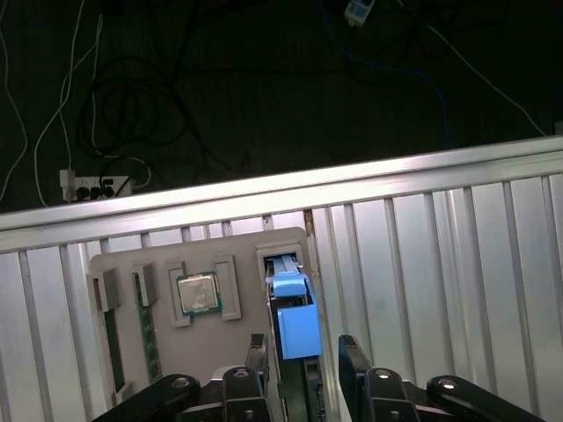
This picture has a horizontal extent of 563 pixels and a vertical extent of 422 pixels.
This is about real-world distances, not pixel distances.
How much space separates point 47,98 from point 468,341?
1.375 metres

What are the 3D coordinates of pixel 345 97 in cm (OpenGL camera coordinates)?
(21.4, 39.7, -116.4)

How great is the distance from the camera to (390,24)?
1160 mm

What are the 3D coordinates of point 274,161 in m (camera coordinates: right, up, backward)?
(-0.022, 0.181, -1.162)

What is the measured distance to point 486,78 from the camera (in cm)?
117.4

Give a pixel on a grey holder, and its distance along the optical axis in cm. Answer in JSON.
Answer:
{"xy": [242, 321], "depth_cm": 32.9}

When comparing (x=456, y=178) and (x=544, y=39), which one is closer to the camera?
(x=456, y=178)

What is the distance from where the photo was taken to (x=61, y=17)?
115.6cm

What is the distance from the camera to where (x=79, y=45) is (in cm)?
115.7

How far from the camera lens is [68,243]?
0.335 m

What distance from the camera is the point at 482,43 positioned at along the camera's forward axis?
3.838ft

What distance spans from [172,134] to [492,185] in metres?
1.026

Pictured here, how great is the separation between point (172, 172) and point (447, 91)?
0.966 metres

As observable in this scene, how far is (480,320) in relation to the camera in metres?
0.343

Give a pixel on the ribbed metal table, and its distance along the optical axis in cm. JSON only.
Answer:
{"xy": [422, 265], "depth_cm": 34.1}

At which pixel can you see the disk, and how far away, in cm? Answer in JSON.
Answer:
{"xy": [295, 328], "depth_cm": 17.9}

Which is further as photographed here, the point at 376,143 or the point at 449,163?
the point at 376,143

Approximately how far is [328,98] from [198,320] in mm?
998

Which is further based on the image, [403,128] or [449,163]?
[403,128]

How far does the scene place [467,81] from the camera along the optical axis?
1.173 m
